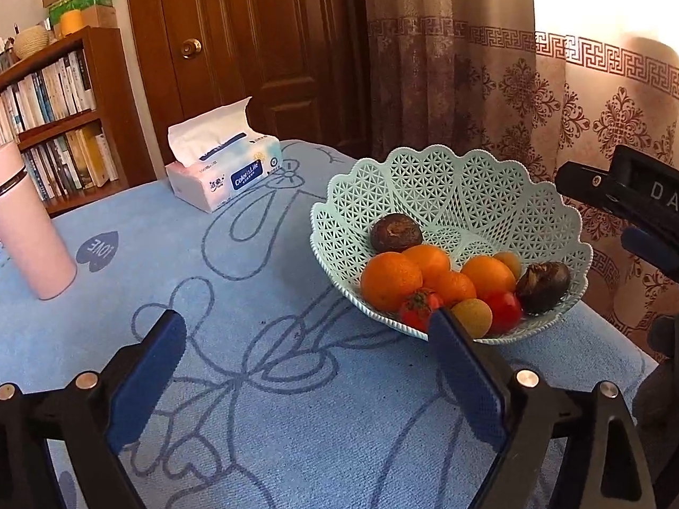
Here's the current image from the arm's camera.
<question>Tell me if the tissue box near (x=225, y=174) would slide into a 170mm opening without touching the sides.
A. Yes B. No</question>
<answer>A</answer>
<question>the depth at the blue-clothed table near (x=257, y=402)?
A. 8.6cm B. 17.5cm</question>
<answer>B</answer>
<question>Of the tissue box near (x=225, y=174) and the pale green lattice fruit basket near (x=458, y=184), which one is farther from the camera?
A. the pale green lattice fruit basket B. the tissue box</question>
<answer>B</answer>
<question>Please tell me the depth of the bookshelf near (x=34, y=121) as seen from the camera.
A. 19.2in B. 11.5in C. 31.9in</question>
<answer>C</answer>
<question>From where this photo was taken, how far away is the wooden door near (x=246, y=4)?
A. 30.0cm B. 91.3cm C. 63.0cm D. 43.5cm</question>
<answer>B</answer>
